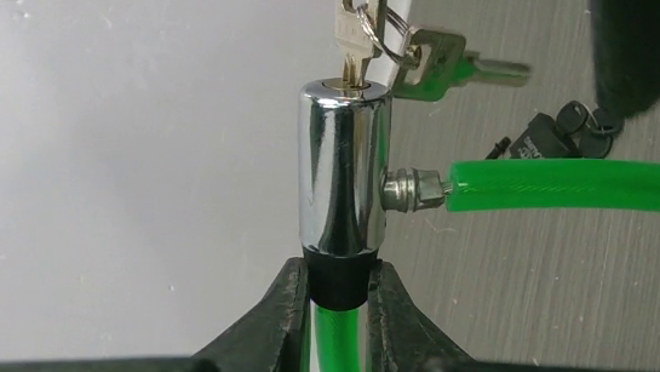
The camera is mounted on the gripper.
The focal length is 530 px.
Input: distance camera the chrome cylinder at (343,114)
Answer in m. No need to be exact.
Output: 0.11 m
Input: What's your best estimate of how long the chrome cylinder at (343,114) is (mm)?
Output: 41 mm
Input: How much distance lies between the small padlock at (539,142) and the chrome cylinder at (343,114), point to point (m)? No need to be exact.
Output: 0.41 m
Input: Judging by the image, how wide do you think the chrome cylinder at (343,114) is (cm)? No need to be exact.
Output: 2 cm
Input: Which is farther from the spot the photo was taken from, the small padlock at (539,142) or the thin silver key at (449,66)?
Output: The small padlock
